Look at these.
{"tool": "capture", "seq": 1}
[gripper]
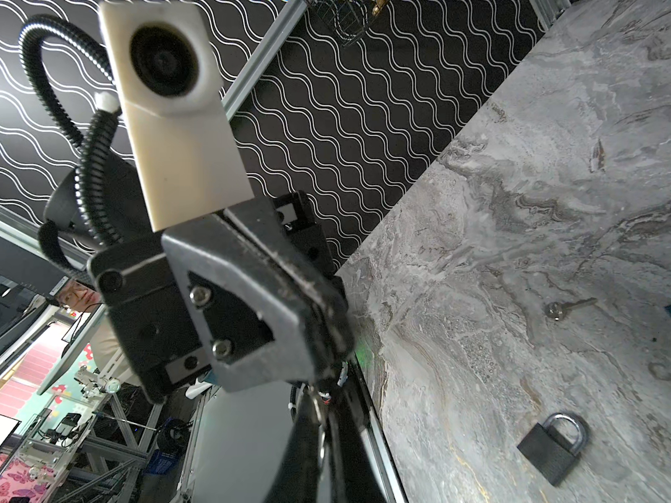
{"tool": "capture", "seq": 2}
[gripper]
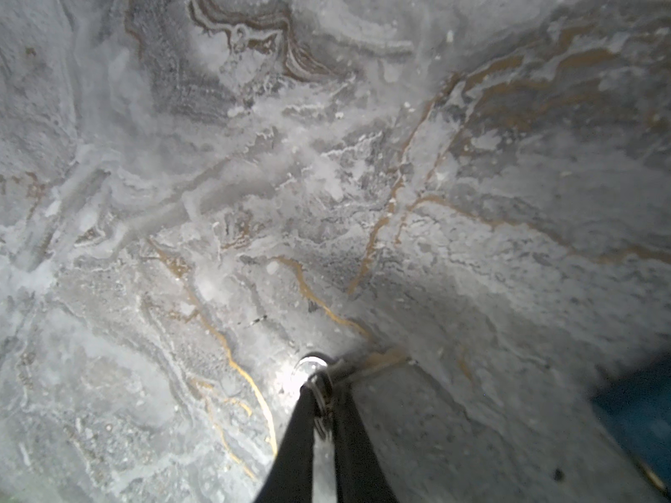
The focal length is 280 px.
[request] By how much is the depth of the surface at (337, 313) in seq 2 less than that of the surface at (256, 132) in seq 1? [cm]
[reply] 46.8 centimetres.
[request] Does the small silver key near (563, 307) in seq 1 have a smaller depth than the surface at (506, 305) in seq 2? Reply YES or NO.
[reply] NO.
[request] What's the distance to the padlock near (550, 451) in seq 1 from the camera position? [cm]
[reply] 24.2 centimetres.
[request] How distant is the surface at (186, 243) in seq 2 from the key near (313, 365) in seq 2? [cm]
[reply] 7.1 centimetres.
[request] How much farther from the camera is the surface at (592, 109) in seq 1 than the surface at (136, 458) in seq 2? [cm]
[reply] 27.4 centimetres.
